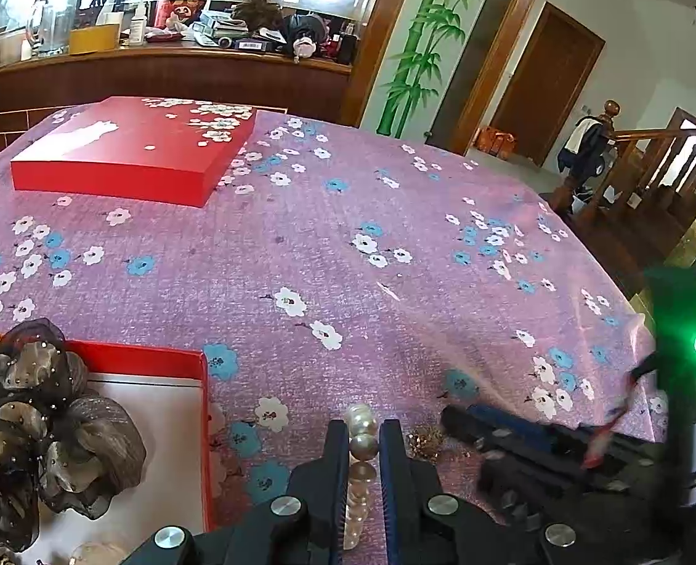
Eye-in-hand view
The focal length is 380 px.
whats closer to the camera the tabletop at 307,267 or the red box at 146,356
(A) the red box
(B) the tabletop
A
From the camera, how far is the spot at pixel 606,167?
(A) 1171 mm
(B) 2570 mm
B
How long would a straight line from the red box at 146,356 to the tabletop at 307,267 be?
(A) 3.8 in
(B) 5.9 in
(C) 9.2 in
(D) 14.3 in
B
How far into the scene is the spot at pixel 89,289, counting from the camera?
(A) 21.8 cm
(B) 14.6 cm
A
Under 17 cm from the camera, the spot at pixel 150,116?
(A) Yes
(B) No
B
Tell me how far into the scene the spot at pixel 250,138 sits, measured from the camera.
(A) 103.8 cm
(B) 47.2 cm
B
